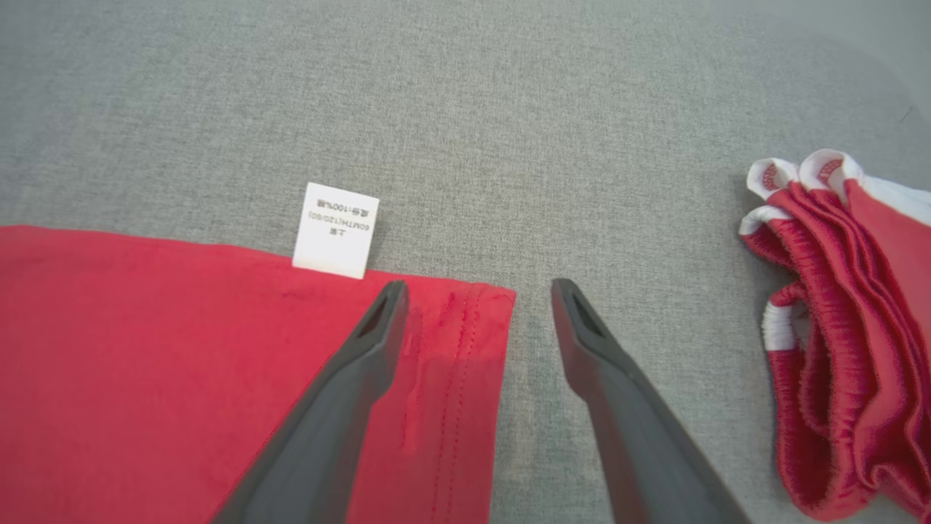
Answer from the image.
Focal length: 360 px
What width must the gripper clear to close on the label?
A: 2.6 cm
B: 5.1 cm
A
